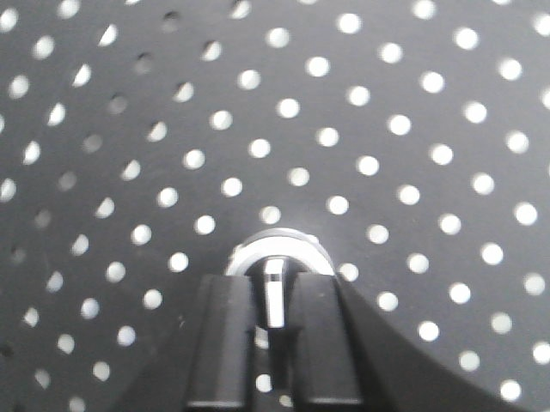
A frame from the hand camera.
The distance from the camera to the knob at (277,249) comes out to 132 mm.
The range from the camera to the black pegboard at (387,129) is 153 mm.
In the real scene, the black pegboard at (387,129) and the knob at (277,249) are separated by 61 mm, point to point.
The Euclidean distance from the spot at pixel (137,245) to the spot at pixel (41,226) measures 36 mm.
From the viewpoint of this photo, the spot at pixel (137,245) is 160 mm away.
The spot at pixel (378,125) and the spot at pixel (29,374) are 161 mm apart.
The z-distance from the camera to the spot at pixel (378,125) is 154 mm.
